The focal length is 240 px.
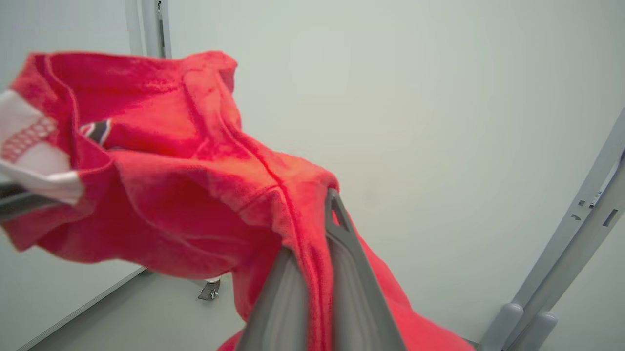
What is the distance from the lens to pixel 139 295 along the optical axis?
0.660 m

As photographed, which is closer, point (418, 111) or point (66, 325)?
point (418, 111)

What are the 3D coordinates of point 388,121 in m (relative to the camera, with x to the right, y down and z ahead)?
(0.149, -0.106, 0.462)

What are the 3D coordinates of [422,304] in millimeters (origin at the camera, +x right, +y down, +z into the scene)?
(256, 300, 545)

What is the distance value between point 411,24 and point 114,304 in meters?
0.970

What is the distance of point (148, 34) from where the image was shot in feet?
1.720

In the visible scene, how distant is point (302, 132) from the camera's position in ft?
1.766

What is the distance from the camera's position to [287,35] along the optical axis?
0.470 m

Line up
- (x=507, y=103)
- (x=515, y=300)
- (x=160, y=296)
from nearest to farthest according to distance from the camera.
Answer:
(x=507, y=103) < (x=515, y=300) < (x=160, y=296)

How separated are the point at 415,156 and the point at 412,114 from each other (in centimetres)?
8.0

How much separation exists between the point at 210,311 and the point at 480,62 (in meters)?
0.842

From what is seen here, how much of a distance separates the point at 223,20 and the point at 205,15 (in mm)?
50

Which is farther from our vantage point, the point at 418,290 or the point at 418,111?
the point at 418,290

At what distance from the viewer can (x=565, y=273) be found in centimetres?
40.8

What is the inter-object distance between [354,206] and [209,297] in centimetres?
48.6

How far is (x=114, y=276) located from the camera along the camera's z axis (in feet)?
1.831

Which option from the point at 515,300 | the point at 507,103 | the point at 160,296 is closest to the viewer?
the point at 507,103

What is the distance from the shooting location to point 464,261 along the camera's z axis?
1.576ft

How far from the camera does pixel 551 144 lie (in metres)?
0.375

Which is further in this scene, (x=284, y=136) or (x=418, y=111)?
(x=284, y=136)

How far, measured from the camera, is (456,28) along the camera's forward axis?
372 mm

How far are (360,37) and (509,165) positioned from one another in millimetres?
350

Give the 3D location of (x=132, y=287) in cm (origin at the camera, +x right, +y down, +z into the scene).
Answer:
(-53.4, 33.0, 68.2)
